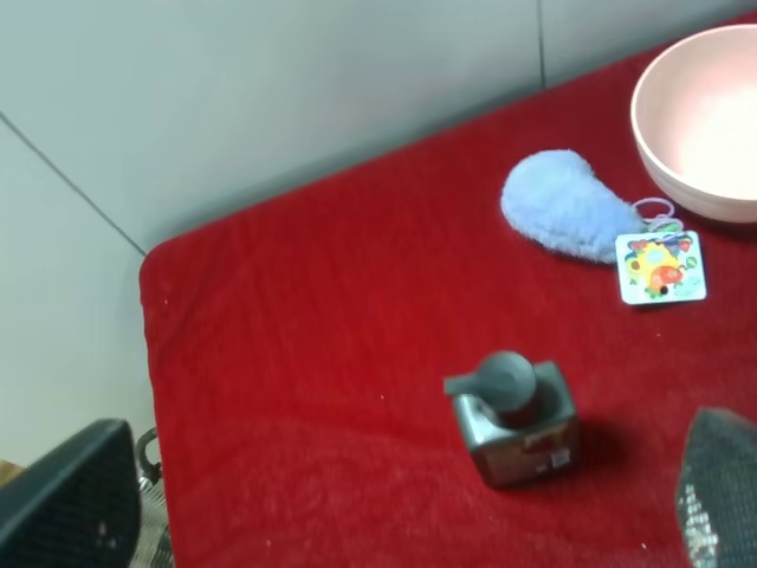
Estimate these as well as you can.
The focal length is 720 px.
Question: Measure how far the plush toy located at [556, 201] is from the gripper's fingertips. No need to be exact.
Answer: 40cm.

